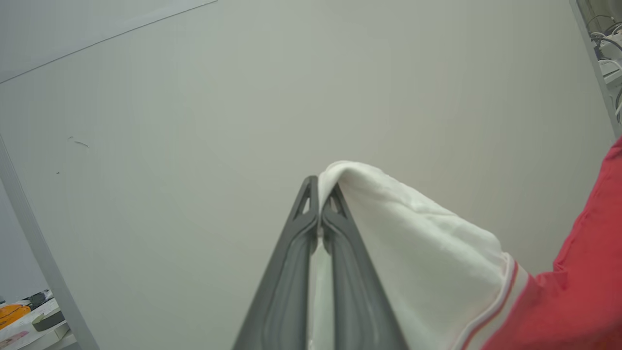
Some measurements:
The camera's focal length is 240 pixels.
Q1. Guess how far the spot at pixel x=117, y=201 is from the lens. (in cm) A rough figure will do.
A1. 40 cm

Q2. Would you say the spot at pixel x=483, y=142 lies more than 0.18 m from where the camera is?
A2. yes

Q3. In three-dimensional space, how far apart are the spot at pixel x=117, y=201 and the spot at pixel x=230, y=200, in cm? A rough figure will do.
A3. 19 cm

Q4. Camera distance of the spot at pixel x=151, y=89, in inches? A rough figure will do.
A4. 15 in

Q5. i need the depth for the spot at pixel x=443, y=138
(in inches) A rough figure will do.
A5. 17 in

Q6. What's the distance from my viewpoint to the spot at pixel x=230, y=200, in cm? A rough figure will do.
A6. 41 cm

